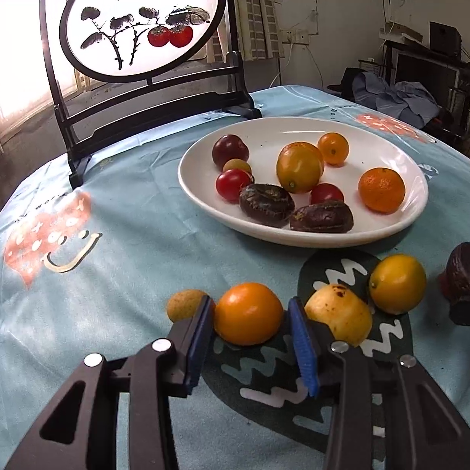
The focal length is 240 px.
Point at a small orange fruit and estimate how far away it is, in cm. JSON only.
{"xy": [248, 313], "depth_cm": 11.3}
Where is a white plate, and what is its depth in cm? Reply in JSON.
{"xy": [395, 225], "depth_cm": 13.6}
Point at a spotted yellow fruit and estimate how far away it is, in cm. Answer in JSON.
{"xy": [342, 313], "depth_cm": 10.6}
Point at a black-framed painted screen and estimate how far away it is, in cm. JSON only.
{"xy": [143, 76], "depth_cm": 30.6}
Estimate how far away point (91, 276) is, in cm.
16.8
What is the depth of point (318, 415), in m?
0.095
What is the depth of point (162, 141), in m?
0.345
